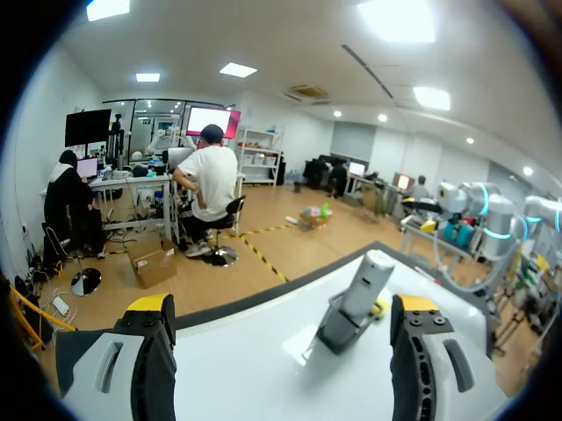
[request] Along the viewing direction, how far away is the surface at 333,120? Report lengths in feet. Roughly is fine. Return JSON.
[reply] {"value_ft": 18}
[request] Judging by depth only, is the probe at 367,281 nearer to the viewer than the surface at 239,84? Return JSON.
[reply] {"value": true}
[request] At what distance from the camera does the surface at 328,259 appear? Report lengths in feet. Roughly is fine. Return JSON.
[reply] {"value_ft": 7}
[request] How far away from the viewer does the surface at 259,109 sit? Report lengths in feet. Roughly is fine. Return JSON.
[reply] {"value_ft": 14}
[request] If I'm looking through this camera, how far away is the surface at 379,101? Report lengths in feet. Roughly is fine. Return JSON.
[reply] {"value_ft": 10}
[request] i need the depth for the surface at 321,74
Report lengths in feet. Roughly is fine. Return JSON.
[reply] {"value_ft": 8}
